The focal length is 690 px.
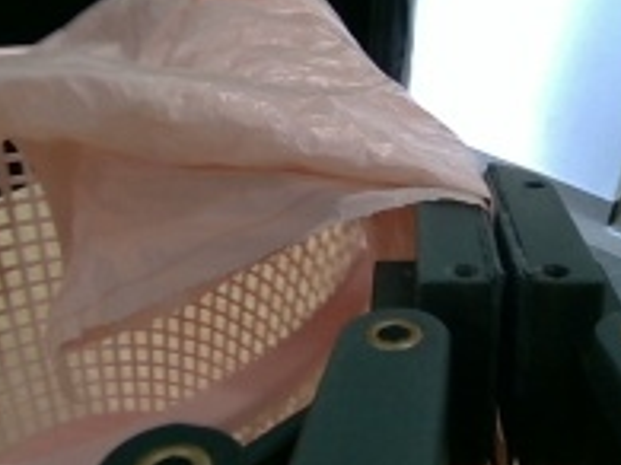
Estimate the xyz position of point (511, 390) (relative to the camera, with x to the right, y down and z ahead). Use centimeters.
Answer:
(2.3, 1.8, 7.9)

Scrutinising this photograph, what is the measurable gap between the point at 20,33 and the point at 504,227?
144.3 centimetres

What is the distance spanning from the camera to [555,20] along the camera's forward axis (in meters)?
1.69

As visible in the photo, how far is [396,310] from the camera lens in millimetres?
75

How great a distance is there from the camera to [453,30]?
1910mm

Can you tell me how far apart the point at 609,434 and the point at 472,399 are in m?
0.02

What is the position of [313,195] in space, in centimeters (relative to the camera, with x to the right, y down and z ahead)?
(0.1, -0.7, 12.3)

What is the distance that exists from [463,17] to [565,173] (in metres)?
0.53

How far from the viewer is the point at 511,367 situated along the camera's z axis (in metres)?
0.08

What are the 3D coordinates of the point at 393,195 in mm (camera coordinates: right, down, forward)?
(13, -6, 105)

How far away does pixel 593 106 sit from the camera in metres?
1.73

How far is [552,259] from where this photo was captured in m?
0.08

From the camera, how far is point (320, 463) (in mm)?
55

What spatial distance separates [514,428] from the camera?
0.261 feet

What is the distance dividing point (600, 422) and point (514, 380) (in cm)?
1.1

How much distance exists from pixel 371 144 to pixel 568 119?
6.049ft

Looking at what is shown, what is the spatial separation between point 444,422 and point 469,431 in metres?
0.02

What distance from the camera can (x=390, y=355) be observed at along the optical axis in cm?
6.8
